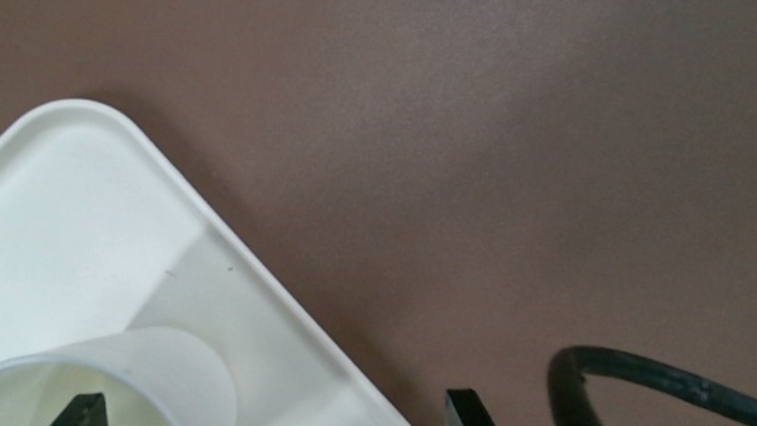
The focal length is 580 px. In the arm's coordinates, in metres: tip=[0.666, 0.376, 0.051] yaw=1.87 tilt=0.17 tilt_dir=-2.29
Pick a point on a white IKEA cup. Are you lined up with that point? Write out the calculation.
White IKEA cup: pixel (166, 385)
Spot straight below the gripper: (295, 356)
Offset right in the picture ≈ -0.028 m
Offset up in the picture ≈ 0.007 m (measured in the arm's xy plane; from this camera angle, the point appears below the landing spot)
Picture right, in the arm's axes = (cos(yaw), sin(yaw)) = (cos(1.87), sin(1.87)) = (-0.295, 0.956)
Picture up, in the arm's axes = (-sin(yaw), cos(yaw)) = (-0.956, -0.295)
Move = offset right · picture right + offset up · picture up = -0.028 · (-0.295, 0.956) + 0.007 · (-0.956, -0.295) = (0.002, -0.029) m
New position = tip + move = (0.666, 0.376) + (0.002, -0.029) = (0.668, 0.347) m
Length of the move = √(0.002² + (-0.029)²) = 0.029 m
Lined up (within 0.02 m)? 0.029 ≥ 0.02, so no
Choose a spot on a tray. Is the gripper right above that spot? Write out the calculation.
Tray: pixel (70, 236)
Spot straight below the gripper: (295, 356)
Offset right in the picture ≈ -0.086 m
Offset up in the picture ≈ 0.044 m
Picture right, in the arm's axes = (cos(yaw), sin(yaw)) = (cos(1.87), sin(1.87)) = (-0.295, 0.956)
Picture up, in the arm's axes = (-sin(yaw), cos(yaw)) = (-0.956, -0.295)
Move = offset right · picture right + offset up · picture up = -0.086 · (-0.295, 0.956) + 0.044 · (-0.956, -0.295) = (-0.017, -0.095) m
New position = tip + move = (0.666, 0.376) + (-0.017, -0.095) = (0.649, 0.281) m
Length of the move = √((-0.017)² + (-0.095)²) = 0.097 m
Lined up (within 0.02 m)? 0.097 ≥ 0.02, so no
